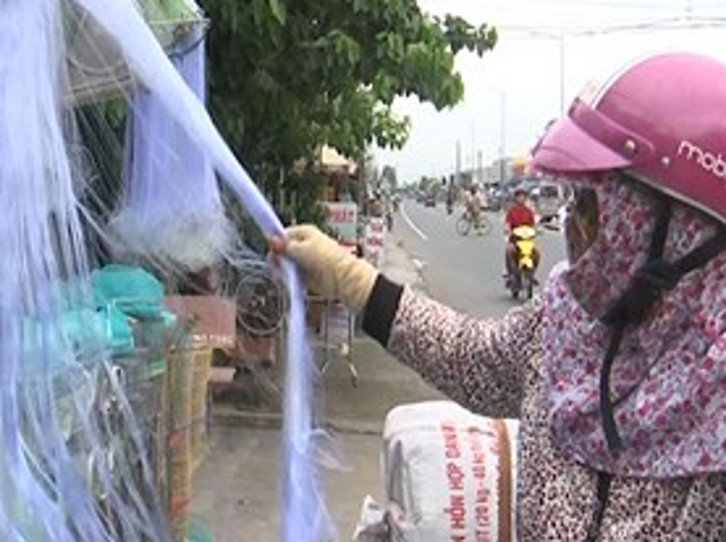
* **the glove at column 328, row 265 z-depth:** 2.36 meters
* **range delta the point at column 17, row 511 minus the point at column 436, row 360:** -0.61 meters
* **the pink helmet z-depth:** 2.04 meters
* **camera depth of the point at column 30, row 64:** 1.95 meters
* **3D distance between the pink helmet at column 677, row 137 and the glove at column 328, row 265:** 0.52 meters
